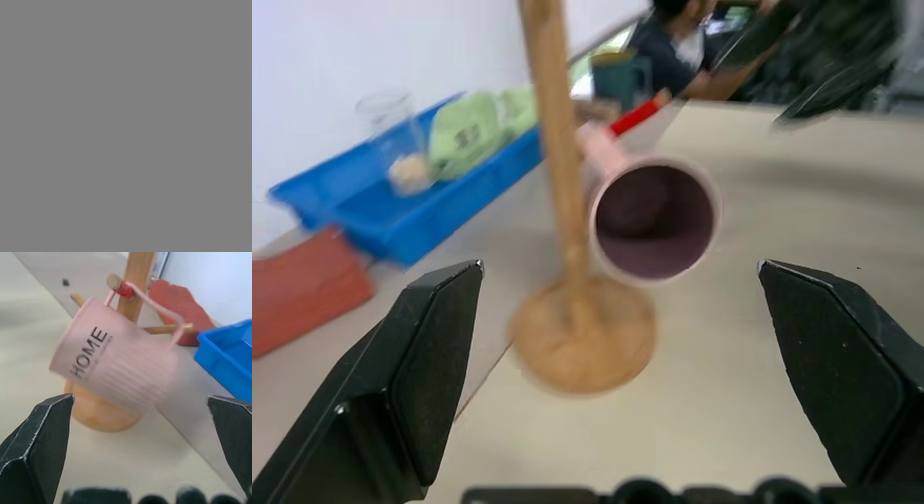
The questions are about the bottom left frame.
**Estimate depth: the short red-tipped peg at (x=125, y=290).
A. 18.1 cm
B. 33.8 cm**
A.

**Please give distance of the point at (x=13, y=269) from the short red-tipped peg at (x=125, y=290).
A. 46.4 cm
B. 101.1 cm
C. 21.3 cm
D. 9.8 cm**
A.

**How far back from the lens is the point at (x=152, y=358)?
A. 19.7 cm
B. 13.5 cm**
A.

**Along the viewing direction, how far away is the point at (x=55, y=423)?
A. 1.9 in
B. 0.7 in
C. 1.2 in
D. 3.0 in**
D.

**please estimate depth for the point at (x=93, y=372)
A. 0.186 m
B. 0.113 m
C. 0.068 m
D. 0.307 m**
A.

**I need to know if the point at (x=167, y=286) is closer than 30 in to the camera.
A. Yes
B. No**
A.

